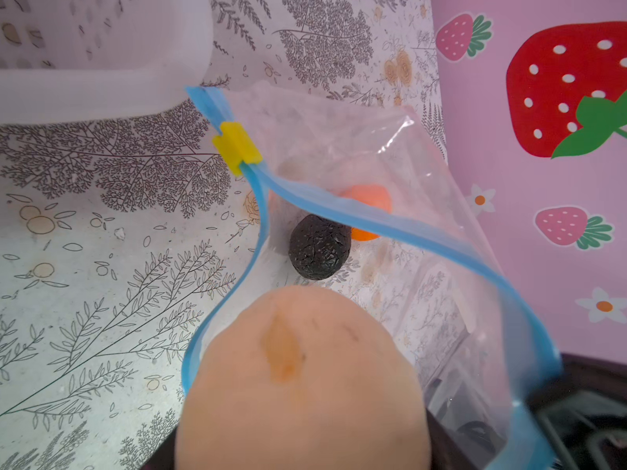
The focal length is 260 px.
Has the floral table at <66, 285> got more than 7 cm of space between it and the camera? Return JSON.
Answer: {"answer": true}
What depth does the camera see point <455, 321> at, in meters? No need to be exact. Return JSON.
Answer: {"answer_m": 0.53}
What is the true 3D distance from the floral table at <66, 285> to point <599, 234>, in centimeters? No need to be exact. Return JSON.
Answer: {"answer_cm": 67}
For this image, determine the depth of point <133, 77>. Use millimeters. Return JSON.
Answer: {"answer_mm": 91}
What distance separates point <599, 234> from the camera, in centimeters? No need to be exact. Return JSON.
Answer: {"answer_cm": 43}
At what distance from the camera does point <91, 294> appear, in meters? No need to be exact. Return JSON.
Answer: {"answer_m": 0.16}
